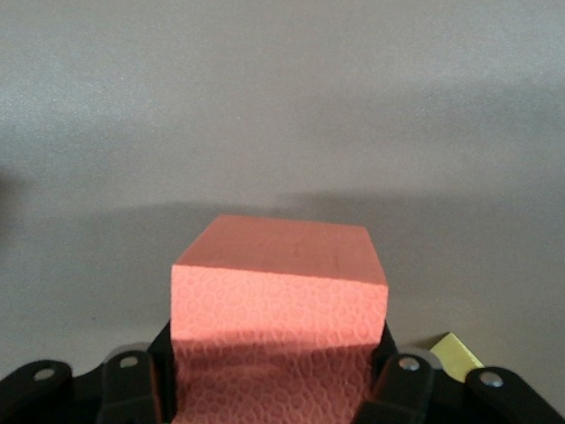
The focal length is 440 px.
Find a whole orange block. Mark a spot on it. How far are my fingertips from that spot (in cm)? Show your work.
Where the fingertips would meet: pixel (280, 334), depth ≈ 16.4 cm
Whole orange block: pixel (280, 299), depth ≈ 11.9 cm
Forward = object depth - fingertip depth = 11.9 - 16.4 = -4.5 cm
Right of the fingertips ≈ 0.3 cm
Down from the fingertips ≈ -2.7 cm
Total distance = sqrt(forward^2 + right^2 + down^2) = sqrt((-4.5)^2 + 0.3^2 + (-2.7)^2) = 5.3 cm
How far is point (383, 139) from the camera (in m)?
0.238
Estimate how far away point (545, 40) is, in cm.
23.5
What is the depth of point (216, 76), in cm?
23.0
